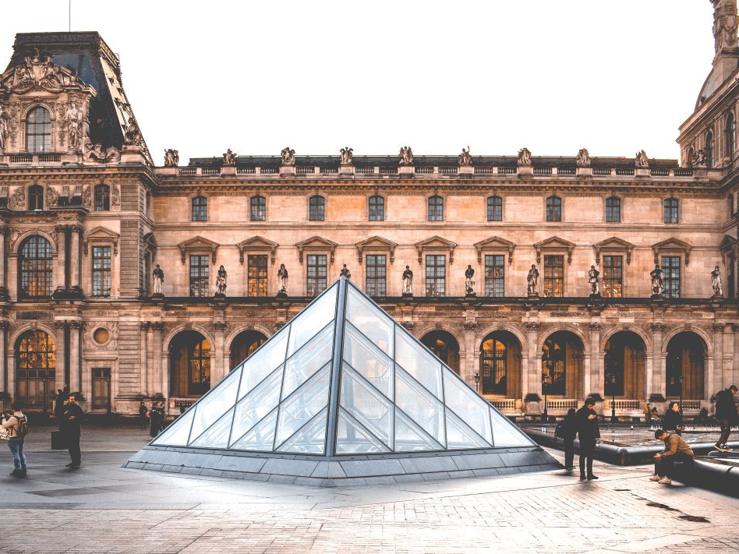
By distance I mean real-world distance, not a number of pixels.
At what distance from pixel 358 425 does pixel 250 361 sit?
4216 mm

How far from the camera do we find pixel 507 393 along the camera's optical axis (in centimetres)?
4686

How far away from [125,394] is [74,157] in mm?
12055

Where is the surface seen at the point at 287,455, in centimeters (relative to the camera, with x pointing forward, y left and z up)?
(1739, 162, -352)

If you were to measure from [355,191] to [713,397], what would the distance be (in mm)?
20822

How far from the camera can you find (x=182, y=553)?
10540mm

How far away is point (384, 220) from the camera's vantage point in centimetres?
4681

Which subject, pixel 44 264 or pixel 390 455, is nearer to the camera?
pixel 390 455

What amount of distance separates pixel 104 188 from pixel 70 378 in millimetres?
9523

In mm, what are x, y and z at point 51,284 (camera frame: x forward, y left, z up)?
(44140, 15846, -389)

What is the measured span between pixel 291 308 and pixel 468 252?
9945 millimetres

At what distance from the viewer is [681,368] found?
46.1 metres

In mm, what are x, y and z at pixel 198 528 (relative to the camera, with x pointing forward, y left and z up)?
(12033, 2331, -3430)

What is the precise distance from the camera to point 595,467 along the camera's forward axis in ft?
67.2

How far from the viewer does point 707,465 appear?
16418mm

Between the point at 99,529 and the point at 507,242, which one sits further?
the point at 507,242

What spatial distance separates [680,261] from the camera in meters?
46.7

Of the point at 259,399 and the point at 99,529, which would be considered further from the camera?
the point at 259,399

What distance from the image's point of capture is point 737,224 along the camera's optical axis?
44.7 m

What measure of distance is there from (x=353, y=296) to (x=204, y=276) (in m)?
27.3

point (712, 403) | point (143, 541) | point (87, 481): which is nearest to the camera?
point (143, 541)

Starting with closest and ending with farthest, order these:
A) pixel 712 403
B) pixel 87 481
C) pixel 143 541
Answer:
pixel 143 541 → pixel 87 481 → pixel 712 403

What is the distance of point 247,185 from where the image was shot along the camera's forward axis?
4666 centimetres
